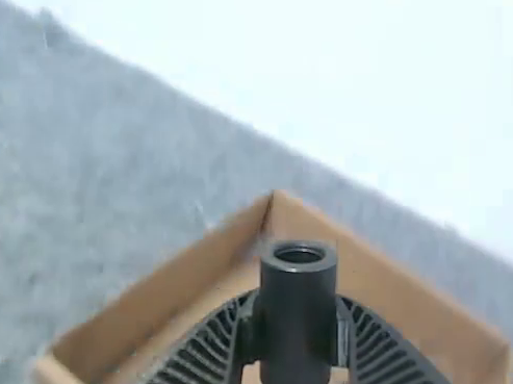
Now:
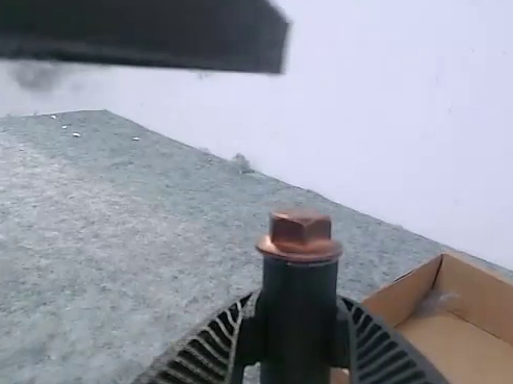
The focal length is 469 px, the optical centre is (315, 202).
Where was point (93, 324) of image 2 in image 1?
out of view
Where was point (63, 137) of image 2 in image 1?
out of view
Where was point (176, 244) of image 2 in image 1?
out of view
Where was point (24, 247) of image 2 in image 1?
out of view
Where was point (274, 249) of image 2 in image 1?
moved
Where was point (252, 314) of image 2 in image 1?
on the gripper
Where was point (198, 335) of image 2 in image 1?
on the gripper
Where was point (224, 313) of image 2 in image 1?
on the gripper
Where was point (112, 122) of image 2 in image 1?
out of view
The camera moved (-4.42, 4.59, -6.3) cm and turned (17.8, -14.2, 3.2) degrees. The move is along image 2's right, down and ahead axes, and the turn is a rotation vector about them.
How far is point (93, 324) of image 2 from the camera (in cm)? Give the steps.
Same point in image 1: out of view, so can't triangulate
Depth: about 28.7 cm
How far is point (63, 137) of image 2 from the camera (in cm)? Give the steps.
Same point in image 1: out of view, so can't triangulate
Depth: about 59.6 cm
